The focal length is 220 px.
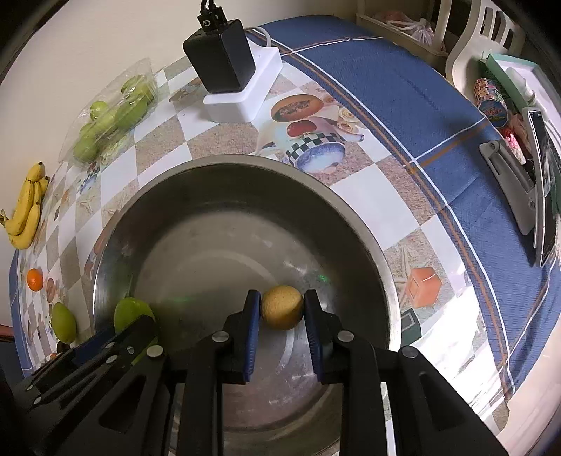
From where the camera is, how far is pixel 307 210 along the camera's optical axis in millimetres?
135

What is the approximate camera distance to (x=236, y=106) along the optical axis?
0.165m

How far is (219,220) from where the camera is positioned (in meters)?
0.160

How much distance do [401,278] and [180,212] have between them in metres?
0.175

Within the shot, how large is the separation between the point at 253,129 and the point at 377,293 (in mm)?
171

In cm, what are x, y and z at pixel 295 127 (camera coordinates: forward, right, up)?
(17.4, 1.5, 10.2)

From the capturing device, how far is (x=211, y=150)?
183mm

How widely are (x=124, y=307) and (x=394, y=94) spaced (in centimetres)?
32.8

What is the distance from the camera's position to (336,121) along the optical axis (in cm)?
17.0

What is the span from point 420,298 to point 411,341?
3.2 cm

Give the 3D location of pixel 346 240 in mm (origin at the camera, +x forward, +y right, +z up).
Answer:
(121, 39, 1)

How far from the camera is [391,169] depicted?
0.496 ft

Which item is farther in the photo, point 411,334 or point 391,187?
point 391,187

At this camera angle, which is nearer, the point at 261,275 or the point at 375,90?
the point at 261,275

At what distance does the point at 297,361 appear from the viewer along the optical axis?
13.1cm

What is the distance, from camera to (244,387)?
0.130m

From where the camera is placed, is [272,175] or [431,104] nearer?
[272,175]
